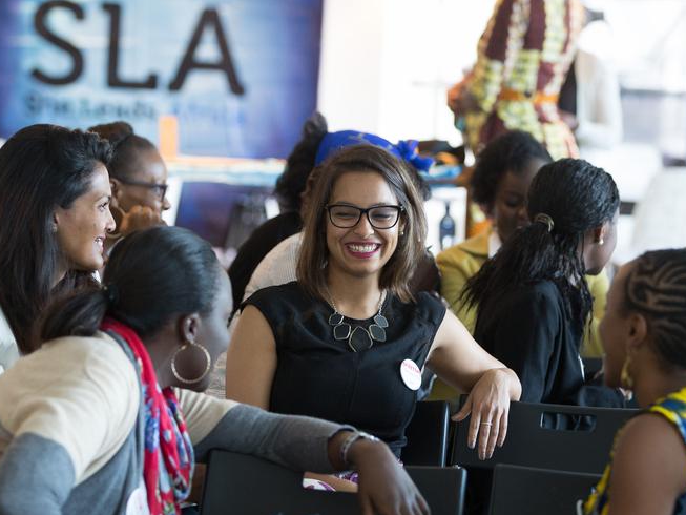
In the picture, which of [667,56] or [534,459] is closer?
[534,459]

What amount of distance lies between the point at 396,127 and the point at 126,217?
18.2 ft

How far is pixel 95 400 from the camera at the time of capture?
182cm

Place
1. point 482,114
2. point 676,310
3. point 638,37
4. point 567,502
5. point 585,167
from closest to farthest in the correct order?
point 676,310
point 567,502
point 585,167
point 482,114
point 638,37

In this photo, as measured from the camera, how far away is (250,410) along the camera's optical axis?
2354 mm

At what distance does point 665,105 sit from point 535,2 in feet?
13.4

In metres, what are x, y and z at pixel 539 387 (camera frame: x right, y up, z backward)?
(0.49, -0.32, -3.16)

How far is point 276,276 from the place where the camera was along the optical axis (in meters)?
3.38

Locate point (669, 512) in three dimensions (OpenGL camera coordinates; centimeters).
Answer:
(48, -37, -185)

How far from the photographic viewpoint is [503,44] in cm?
551

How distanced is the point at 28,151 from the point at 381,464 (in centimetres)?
110

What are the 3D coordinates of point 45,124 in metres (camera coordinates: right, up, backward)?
(-0.67, 0.30, -2.87)

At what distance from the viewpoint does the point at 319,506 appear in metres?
2.31

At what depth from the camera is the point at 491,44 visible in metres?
5.53

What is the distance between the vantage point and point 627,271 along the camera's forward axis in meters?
2.05

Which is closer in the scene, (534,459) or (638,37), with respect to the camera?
(534,459)

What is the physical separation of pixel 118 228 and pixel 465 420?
1.51 m

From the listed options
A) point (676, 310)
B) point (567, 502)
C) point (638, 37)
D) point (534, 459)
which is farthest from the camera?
point (638, 37)

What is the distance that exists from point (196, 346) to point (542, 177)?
162 centimetres

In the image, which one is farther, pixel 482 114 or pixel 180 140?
pixel 180 140

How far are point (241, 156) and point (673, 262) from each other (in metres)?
7.63

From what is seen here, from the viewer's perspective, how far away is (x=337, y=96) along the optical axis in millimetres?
9357

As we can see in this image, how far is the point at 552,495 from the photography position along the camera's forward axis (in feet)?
7.82
